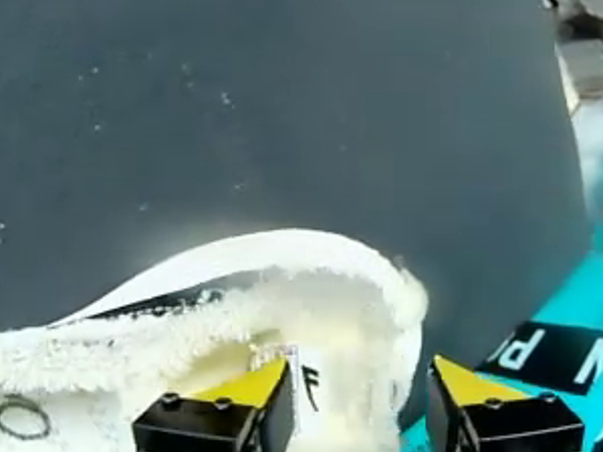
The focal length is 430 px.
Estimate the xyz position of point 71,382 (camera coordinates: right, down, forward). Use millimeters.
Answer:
(-94, 62, 145)

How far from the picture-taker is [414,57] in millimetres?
207

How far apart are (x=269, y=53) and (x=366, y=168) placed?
0.071 meters

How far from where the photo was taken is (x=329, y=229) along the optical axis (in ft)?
0.641

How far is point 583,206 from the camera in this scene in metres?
0.286

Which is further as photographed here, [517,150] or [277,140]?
[517,150]

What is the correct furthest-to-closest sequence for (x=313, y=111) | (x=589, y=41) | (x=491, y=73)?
(x=589, y=41) → (x=491, y=73) → (x=313, y=111)

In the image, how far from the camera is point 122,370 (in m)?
0.155

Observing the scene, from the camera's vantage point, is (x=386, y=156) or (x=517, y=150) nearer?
(x=386, y=156)

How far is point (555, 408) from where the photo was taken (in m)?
0.078

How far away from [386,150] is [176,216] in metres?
0.105

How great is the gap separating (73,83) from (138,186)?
0.050 meters

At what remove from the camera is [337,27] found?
18.8cm

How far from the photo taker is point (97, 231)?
154 millimetres

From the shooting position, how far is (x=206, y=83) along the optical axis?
0.546 feet

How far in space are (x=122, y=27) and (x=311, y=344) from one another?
5.94 inches

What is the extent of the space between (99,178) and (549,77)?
0.291m

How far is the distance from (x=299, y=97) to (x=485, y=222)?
0.135 m

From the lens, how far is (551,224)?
10.51 inches

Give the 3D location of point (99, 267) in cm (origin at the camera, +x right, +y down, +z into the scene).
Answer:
(-8.0, 1.7, 15.5)

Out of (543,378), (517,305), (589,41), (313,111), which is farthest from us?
(589,41)

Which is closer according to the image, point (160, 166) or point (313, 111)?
point (160, 166)

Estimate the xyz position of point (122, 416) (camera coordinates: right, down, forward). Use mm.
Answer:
(-78, 79, 156)
